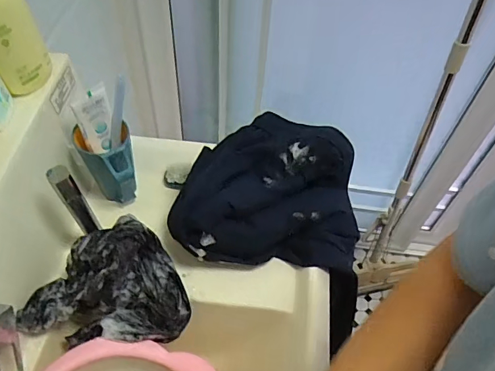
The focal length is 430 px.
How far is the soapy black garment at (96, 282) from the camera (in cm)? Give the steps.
Edge pixels: (16, 312), (191, 312)
Actual size ≈ 22.0 cm
Size in the image = 191 - 16 = 175 px
Depth = focal length × actual size / size in the image = 430 × 22.0 / 175 = 54.1 cm
